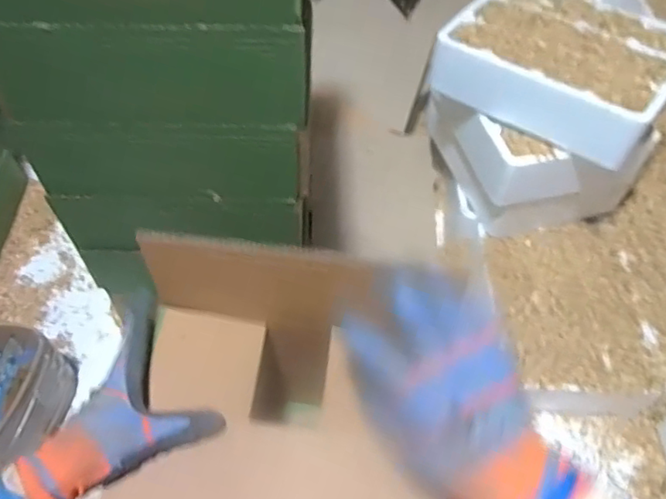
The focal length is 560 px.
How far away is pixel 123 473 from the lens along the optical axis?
1.241 feet

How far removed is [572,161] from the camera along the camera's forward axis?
0.65 m

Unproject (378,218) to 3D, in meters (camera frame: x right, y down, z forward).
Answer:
(0.063, -0.044, 0.826)

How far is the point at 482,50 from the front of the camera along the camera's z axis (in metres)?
0.64

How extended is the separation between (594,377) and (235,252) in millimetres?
443

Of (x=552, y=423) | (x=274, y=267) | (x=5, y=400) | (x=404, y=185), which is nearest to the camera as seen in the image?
(x=274, y=267)

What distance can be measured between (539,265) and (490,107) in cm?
21.0

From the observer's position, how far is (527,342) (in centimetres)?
66.9

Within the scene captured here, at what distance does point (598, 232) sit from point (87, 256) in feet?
2.12

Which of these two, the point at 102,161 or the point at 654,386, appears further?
the point at 654,386

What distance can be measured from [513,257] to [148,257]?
0.48m

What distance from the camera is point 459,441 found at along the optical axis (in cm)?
31.2

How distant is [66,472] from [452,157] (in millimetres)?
629

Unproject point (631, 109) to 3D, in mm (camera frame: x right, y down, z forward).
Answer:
(295, -139, 593)

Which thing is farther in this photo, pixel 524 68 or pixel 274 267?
pixel 524 68

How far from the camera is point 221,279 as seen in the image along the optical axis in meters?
0.47

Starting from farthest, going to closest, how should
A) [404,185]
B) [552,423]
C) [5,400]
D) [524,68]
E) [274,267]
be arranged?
1. [404,185]
2. [552,423]
3. [524,68]
4. [5,400]
5. [274,267]

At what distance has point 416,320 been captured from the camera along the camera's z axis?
32.9 cm

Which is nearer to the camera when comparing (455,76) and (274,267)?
(274,267)

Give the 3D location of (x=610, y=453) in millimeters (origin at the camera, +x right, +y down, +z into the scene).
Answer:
(320, 240, 676)

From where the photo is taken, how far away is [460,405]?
313 mm

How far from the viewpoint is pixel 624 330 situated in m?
0.69

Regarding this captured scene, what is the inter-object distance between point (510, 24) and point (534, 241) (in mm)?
266
